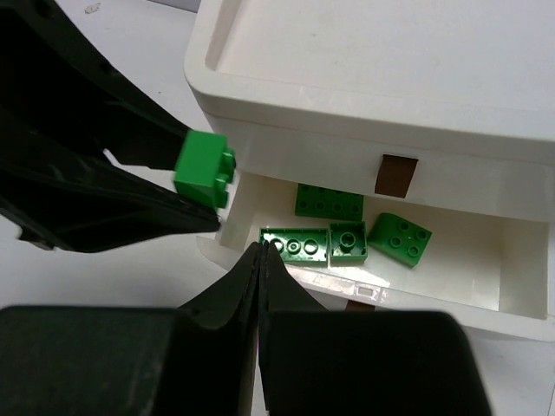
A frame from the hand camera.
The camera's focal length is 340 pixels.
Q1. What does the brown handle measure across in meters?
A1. 0.020 metres

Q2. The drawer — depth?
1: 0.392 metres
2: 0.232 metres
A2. 2

